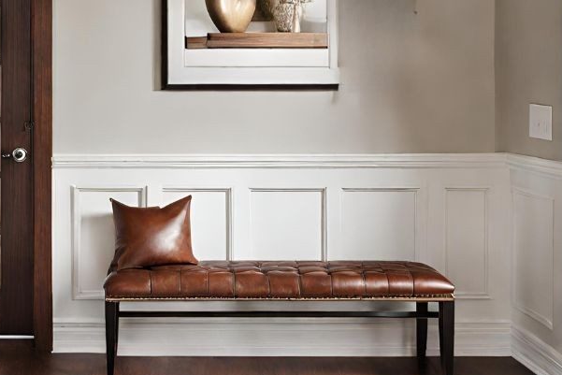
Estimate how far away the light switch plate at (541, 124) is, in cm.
416.0
